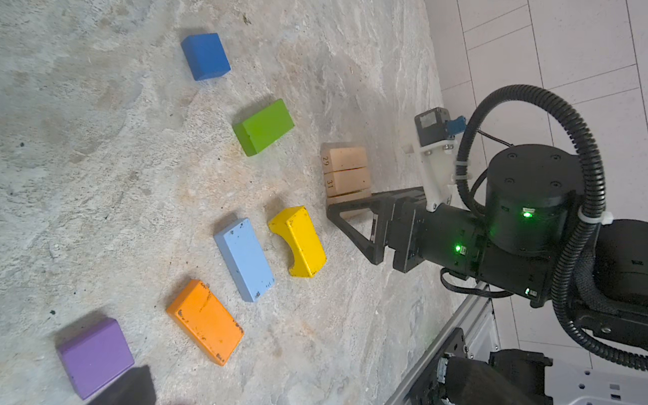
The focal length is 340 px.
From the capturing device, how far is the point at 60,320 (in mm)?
191

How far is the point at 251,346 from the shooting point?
0.957 ft

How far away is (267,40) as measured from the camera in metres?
0.344

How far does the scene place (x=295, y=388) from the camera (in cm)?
32.4

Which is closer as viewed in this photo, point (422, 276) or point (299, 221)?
point (299, 221)

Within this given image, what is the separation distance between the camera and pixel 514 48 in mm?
702

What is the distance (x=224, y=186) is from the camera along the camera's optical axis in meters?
0.287

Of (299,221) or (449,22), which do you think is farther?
(449,22)

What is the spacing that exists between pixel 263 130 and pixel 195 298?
0.148 meters

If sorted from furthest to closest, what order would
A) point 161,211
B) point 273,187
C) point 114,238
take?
point 273,187, point 161,211, point 114,238

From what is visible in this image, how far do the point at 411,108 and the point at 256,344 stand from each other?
1.502 ft

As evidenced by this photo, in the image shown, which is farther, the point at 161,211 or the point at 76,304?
the point at 161,211

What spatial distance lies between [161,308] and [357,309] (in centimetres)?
24.1

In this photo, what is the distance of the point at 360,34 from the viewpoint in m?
0.492

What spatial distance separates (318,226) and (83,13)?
26.5 cm

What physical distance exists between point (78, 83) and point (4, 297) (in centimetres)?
12.5

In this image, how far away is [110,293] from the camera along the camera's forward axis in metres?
0.212

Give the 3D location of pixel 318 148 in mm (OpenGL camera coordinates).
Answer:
(-8, 59, -389)

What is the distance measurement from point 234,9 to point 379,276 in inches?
13.47

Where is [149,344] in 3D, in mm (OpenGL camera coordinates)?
(-119, -90, -228)

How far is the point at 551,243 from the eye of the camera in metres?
0.255

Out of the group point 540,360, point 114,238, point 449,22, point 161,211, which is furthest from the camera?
point 449,22

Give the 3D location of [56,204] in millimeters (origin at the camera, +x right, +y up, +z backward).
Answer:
(-160, 0, -194)
